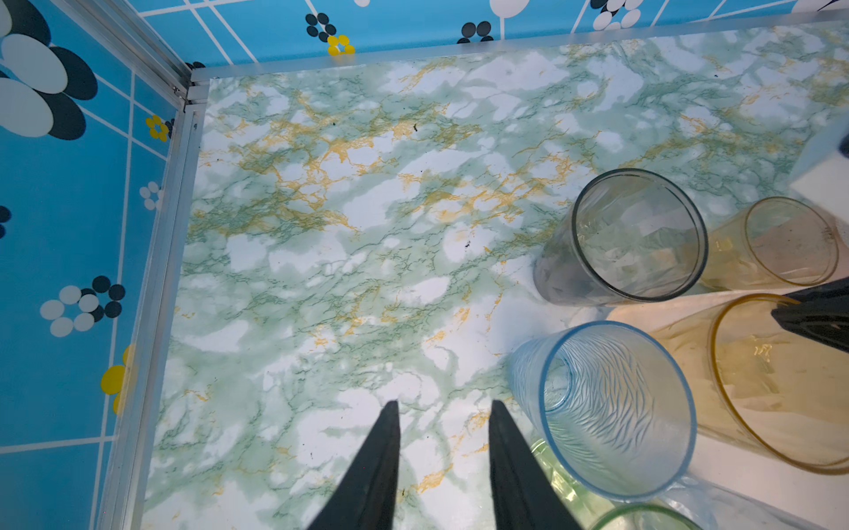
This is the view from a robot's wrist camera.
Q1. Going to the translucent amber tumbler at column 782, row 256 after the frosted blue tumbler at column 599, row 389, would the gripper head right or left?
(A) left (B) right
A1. B

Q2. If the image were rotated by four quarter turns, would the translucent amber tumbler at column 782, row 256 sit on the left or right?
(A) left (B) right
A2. B

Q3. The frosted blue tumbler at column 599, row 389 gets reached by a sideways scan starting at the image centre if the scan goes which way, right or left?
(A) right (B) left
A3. A

